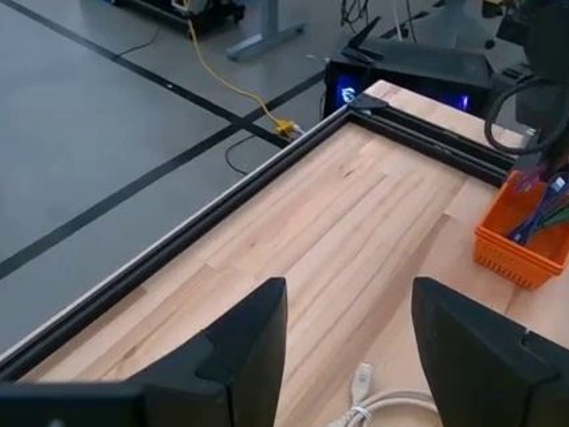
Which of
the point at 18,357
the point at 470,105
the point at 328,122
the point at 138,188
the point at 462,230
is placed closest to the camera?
the point at 18,357

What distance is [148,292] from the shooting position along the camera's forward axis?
0.551 meters

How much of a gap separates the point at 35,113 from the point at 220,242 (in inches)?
89.81

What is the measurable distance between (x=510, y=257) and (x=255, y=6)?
356.0 centimetres

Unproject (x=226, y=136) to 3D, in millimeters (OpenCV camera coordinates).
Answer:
(-305, -408, 2345)

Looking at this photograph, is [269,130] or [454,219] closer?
[454,219]

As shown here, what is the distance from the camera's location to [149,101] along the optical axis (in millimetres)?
2563

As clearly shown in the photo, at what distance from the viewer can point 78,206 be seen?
1.933m

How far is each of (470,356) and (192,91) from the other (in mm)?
2751

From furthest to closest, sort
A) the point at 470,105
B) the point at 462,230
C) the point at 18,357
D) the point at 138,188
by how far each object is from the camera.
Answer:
the point at 138,188
the point at 470,105
the point at 462,230
the point at 18,357

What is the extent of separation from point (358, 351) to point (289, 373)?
0.086 metres

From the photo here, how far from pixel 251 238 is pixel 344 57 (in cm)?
101.8

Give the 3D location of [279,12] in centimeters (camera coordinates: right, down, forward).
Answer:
(-3.3, -163.8, 359.0)

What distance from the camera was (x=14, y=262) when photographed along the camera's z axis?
171.0 centimetres

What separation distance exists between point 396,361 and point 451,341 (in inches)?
17.42

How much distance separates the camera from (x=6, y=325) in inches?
59.14

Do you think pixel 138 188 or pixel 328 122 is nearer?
pixel 328 122

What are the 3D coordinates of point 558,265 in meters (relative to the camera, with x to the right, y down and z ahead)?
(0.335, 0.063, 0.506)

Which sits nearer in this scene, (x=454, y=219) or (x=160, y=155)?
(x=454, y=219)

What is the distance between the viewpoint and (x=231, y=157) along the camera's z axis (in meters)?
2.211

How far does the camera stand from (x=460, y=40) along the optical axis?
9.884 ft

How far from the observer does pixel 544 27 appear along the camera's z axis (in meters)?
0.352

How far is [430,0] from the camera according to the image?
3190 mm
